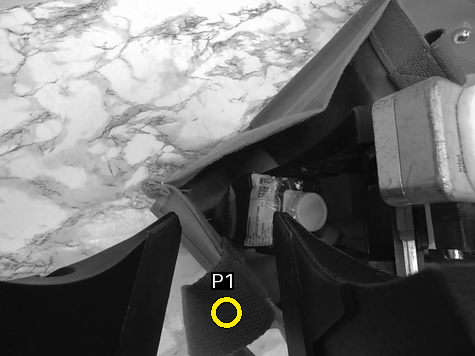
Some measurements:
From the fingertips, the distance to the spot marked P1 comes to 46 millimeters.
